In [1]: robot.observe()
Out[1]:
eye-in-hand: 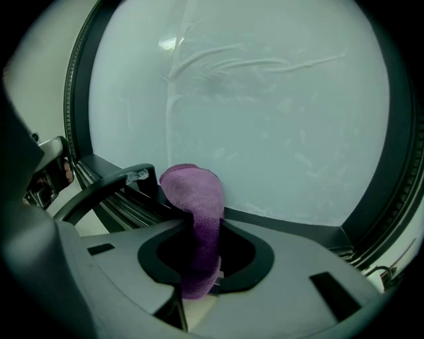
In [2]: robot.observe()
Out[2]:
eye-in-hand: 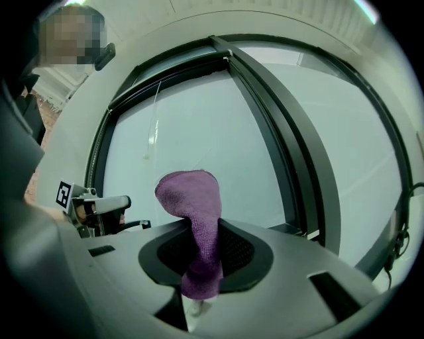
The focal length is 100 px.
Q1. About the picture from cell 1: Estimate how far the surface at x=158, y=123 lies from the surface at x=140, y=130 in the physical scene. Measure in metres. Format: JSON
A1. {"value_m": 0.044}

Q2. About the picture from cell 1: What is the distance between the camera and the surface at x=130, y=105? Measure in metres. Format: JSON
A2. {"value_m": 0.129}

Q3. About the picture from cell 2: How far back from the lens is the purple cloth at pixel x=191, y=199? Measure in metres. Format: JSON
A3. {"value_m": 0.097}

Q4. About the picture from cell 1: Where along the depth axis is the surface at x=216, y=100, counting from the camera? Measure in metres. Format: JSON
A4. {"value_m": 0.100}

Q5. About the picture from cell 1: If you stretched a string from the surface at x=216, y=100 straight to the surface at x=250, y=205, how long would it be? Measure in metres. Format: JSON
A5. {"value_m": 0.148}

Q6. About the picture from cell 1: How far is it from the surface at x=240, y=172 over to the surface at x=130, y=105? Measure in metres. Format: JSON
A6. {"value_m": 0.215}

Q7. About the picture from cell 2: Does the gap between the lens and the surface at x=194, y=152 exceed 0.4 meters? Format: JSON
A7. {"value": false}

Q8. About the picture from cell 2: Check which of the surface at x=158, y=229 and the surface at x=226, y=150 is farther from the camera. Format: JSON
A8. {"value": "surface at x=226, y=150"}

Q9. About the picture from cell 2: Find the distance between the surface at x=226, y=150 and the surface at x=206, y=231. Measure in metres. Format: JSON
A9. {"value_m": 0.256}

